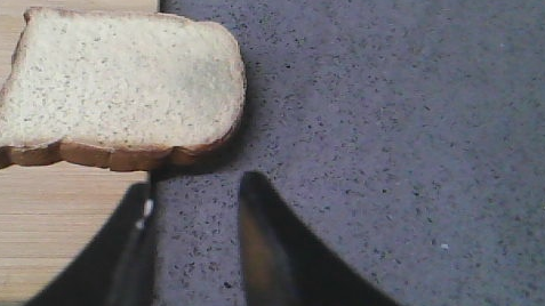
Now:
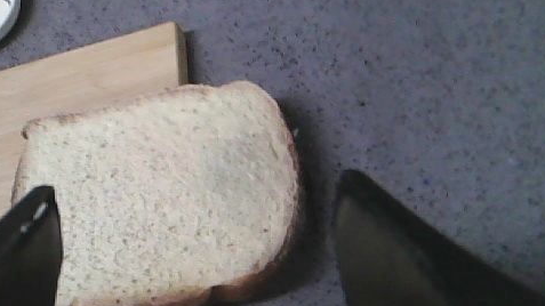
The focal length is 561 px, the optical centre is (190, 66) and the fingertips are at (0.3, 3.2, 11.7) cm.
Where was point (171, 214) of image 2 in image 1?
[148, 96]
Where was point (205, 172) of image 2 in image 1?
[177, 76]
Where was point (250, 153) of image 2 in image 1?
[213, 71]
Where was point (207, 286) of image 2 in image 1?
[170, 145]
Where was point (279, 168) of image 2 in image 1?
[232, 85]
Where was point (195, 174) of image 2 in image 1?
[170, 75]
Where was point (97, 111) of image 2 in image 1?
[94, 14]
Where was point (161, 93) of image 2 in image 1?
[150, 14]
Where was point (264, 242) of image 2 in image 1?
[215, 127]
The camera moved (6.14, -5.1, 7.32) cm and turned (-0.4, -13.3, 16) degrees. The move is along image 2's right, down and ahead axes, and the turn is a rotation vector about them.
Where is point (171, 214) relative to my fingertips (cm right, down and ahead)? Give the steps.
Match in image 1: (148, 96)
Lens distortion: small
Corrected for the turn = (148, 96) rotated by (0.4, 13.3, -16) degrees = (287, 85)
Disparity in y = 85 - 214 = -129 px
Pixels from centre = 85 - 66 = 19 px
Depth = (focal length · move down - pixels from centre · move ahead) / disparity = (561 · (-5.1) - 19 · 7.32) / (-129) = (-2861.1 - 139.08) / (-129) = -3000.18 / (-129) = 23.3 cm
Right of the camera = (x - centre x) · depth / focal length = (171 - 190) · 23.3 / 561 = -0.8 cm
Down from the camera = (y - centre y) · depth / focal length = (214 - 66) · 23.3 / 561 = 6.1 cm
From the fingertips = (right, down, depth) - fingertips = (-0.8, 6.1, 23.3) - (0.3, 3.2, 11.7) = (-1.1, 2.9, 11.6) cm
Would the fingertips close on that exact spot? no
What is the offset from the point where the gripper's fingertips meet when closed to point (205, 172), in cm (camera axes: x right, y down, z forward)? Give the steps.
Match in image 1: (177, 76)
Lens distortion: small
Corrected for the turn = (177, 76) rotated by (0.4, 13.3, -16) degrees = (310, 57)
Disparity in y = 57 - 172 = -115 px
Pixels from centre = 57 - 66 = -9 px
Depth = (focal length · move down - pixels from centre · move ahead) / disparity = (561 · (-5.1) - (-9) · 7.32) / (-115) = (-2861.1 - (-65.88)) / (-115) = -2795.22 / (-115) = 24.3 cm
Right of the camera = (x - centre x) · depth / focal length = (205 - 190) · 24.3 / 561 = 0.6 cm
Down from the camera = (y - centre y) · depth / focal length = (172 - 66) · 24.3 / 561 = 4.6 cm
From the fingertips = (right, down, depth) - fingertips = (0.6, 4.6, 24.3) - (0.3, 3.2, 11.7) = (0.3, 1.4, 12.6) cm
Would the fingertips close on that exact spot? no
